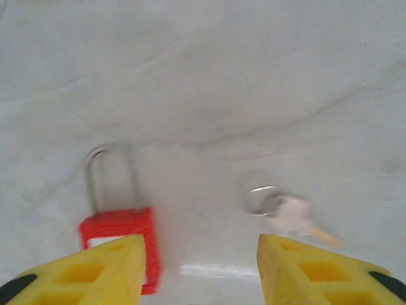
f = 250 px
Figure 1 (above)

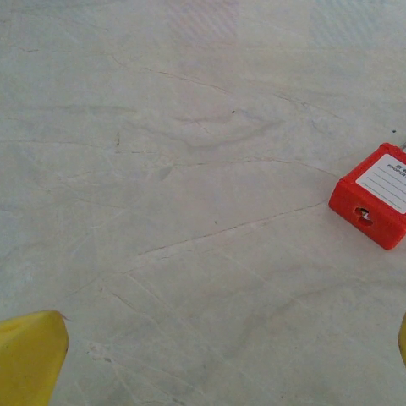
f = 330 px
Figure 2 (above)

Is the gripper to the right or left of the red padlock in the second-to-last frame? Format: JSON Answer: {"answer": "right"}
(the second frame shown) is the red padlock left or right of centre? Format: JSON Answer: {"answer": "right"}
